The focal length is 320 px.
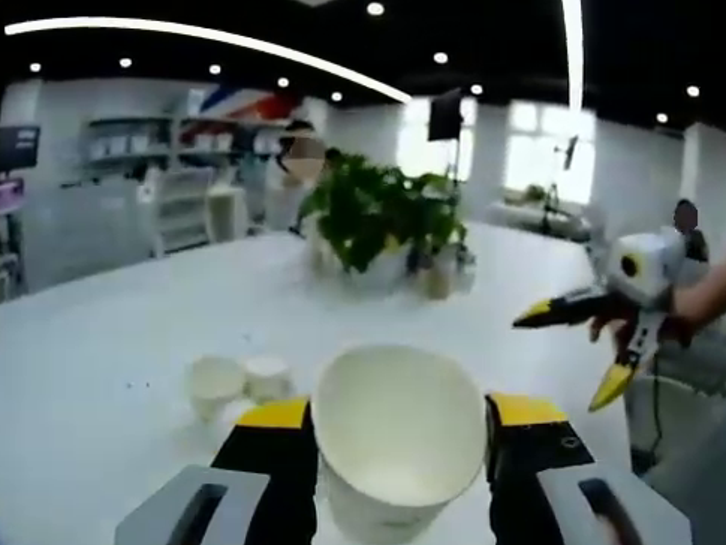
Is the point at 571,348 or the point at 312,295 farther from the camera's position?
the point at 312,295

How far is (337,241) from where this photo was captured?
2.326 ft

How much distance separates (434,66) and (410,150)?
5.376ft

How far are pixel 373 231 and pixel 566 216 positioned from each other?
2.713 meters

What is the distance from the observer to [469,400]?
0.107 metres

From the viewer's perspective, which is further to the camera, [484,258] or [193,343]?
[484,258]

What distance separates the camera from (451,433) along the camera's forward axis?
0.333 ft

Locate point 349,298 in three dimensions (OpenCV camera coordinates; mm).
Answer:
(-29, 56, 688)

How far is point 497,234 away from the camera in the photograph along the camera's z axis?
154.8 centimetres

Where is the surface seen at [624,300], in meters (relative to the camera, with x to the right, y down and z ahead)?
(0.282, 0.033, 0.258)

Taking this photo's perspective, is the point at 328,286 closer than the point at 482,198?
Yes

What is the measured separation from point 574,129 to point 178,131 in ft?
20.138

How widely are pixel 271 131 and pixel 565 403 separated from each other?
593.7 cm

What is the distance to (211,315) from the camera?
1.863 ft

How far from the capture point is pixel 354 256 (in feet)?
2.266

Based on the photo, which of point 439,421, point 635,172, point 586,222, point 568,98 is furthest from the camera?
point 568,98

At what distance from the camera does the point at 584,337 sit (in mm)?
531

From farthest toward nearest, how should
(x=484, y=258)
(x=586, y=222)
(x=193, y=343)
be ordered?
(x=586, y=222) > (x=484, y=258) > (x=193, y=343)

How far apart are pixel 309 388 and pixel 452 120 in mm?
1988

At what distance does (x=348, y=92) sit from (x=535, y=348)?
6.508 meters

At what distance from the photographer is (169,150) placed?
385.1 cm

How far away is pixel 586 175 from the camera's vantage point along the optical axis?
12.681ft

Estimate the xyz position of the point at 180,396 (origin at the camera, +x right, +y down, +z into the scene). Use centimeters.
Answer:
(-24.4, 16.2, 34.8)
